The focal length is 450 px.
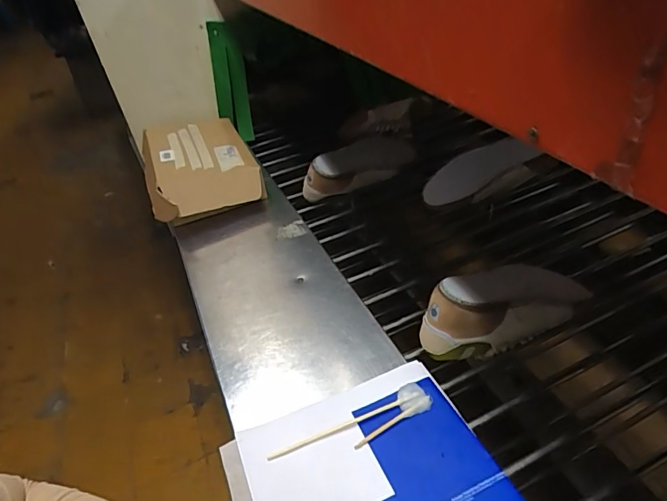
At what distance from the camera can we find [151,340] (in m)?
1.759

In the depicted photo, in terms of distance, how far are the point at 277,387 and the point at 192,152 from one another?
0.590 meters

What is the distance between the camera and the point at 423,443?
0.502 meters

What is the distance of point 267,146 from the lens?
125.2cm

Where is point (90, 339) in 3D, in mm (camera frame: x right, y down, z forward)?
(-981, 358, 1819)

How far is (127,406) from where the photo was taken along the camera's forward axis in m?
1.538

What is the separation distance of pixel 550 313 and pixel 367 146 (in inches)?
22.55

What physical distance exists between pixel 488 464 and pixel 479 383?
1.418 feet

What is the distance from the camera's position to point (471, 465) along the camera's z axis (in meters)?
0.478

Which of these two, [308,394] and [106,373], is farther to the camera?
[106,373]

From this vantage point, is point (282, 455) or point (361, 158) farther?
point (361, 158)

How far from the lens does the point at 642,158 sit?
0.205 metres

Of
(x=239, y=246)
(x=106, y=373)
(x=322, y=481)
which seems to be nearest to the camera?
(x=322, y=481)

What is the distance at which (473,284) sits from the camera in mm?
587

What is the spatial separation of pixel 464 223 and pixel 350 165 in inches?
11.16

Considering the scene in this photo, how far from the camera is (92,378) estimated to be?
1.671 m

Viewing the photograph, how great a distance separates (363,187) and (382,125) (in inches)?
10.89

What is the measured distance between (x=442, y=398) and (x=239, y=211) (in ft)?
1.865

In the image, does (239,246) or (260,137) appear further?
(260,137)

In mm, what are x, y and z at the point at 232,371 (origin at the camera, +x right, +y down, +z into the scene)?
(-139, 167, 618)

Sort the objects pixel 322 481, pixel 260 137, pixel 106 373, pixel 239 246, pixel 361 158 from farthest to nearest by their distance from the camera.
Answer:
1. pixel 106 373
2. pixel 260 137
3. pixel 361 158
4. pixel 239 246
5. pixel 322 481

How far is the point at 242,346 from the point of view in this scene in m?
0.650

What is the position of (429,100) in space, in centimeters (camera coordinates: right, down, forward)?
(26.4, -41.3, 124.4)
